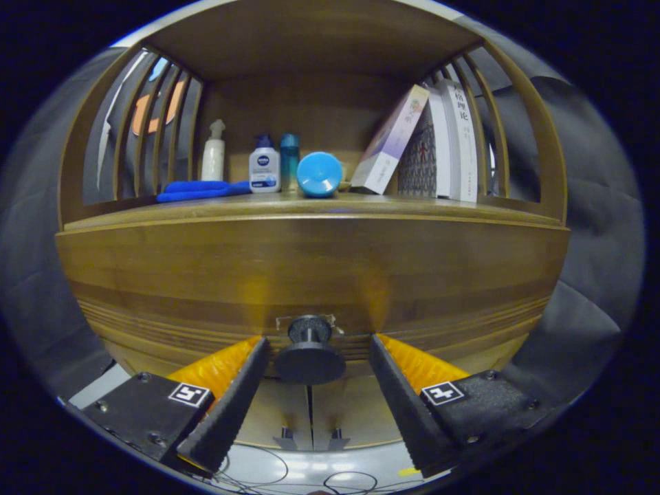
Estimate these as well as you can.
**Question:** Where in the image can you see any cloth? It may not be in the frame, in which case answer 'unknown'.
**Answer:** 196,190

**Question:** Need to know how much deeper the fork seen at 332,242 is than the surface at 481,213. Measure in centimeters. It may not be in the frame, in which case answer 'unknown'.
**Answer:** unknown

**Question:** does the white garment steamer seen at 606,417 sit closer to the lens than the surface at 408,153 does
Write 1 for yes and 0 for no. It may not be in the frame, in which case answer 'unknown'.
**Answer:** unknown

**Question:** Looking at this photo, what's the depth of the drawer seen at 315,267 in centimeters? It may not be in the frame, in which case answer 'unknown'.
**Answer:** Approx. 12.0 cm.

